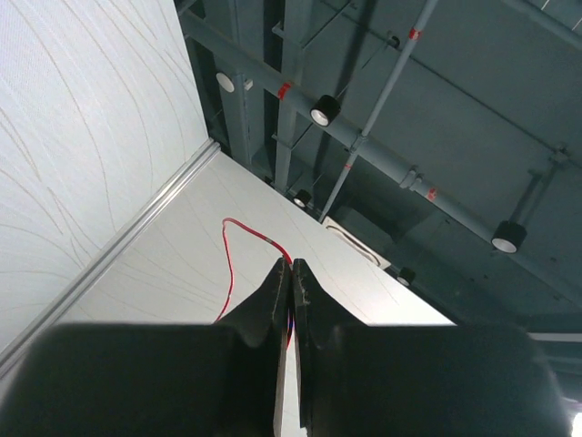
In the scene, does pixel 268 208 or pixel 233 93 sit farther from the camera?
pixel 233 93

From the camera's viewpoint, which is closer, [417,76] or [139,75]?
[139,75]

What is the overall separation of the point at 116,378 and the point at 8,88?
50.6 centimetres

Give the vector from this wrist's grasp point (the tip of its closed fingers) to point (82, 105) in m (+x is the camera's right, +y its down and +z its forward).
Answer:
(-0.289, -0.179, 0.347)

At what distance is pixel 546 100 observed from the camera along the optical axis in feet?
7.370

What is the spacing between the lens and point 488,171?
9.591 feet

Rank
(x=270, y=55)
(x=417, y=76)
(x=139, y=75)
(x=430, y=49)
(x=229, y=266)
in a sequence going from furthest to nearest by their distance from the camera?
1. (x=270, y=55)
2. (x=417, y=76)
3. (x=430, y=49)
4. (x=229, y=266)
5. (x=139, y=75)

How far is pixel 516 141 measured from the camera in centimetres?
258.4

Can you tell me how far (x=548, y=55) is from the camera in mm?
2055

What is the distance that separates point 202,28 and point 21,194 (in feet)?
8.939

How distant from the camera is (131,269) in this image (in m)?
0.823

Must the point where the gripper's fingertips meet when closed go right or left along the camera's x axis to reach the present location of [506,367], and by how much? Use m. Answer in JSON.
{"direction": "right", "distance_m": 0.026}

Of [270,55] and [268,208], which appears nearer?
[268,208]

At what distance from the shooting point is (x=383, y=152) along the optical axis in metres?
2.525

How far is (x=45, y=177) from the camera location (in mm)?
525

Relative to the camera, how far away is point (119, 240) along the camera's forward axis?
81.9 centimetres

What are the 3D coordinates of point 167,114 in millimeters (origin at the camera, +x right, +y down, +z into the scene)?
(-240, -203, 683)

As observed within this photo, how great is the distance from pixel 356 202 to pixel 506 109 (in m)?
2.073

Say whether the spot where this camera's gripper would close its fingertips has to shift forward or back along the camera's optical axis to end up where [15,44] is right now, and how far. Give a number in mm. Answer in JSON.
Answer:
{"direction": "forward", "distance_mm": 227}

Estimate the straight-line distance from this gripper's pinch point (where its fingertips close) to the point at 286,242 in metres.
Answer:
0.717

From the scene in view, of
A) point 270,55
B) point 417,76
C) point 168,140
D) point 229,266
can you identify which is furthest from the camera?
point 270,55

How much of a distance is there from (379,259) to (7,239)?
3753 mm

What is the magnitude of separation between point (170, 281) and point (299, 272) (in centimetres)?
76.1

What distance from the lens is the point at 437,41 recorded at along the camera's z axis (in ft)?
7.798

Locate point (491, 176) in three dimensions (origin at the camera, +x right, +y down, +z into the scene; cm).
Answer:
(166.2, -36.3, 294.3)

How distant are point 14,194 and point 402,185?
2.367m

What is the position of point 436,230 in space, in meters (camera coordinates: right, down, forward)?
(1.612, 0.123, 3.971)
